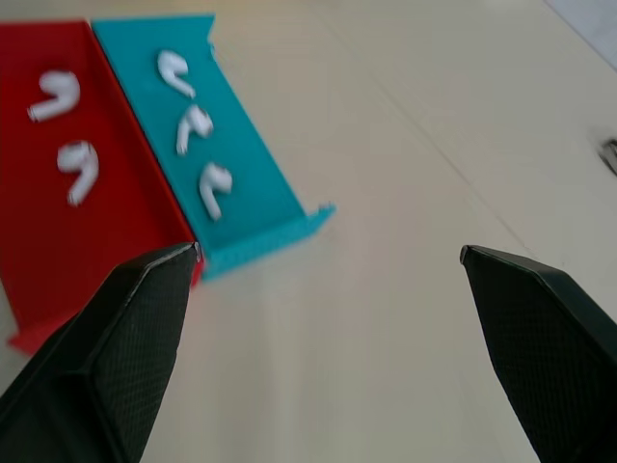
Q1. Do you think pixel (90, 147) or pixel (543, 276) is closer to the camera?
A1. Pixel (543, 276).

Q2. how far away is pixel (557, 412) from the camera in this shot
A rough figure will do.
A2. 0.06 m.

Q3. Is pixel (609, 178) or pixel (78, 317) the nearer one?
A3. Pixel (78, 317).

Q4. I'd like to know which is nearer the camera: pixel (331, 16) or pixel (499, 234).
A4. Pixel (499, 234).

